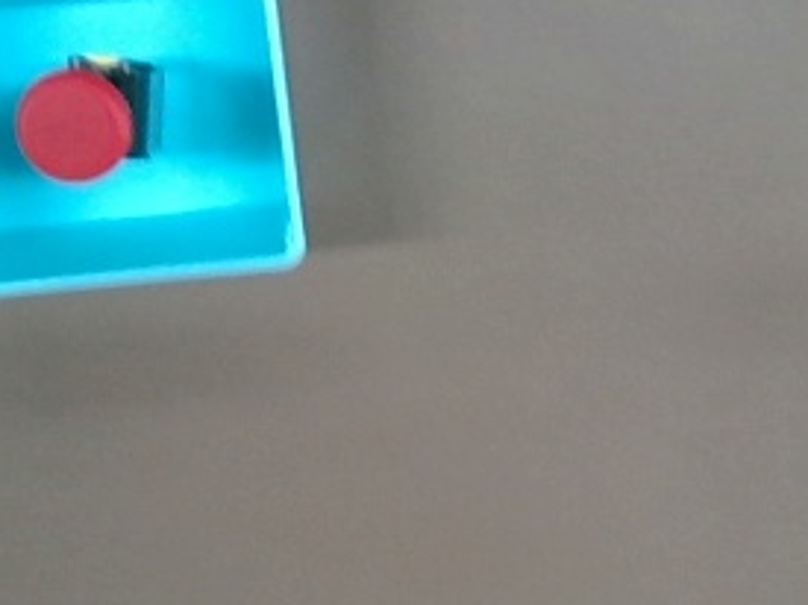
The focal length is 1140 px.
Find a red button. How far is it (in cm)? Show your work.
Position in the image: (71, 118)
Edges: (19, 124), (133, 124)
Span in the image = 133 - 19 = 114 px
Real span ~ 3.8 cm
Depth = focal length * real span / span in the image = 1140 * 3.8 / 114 = 38.0 cm
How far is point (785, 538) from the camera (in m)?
0.500
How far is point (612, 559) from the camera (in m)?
0.499
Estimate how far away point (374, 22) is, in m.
0.449
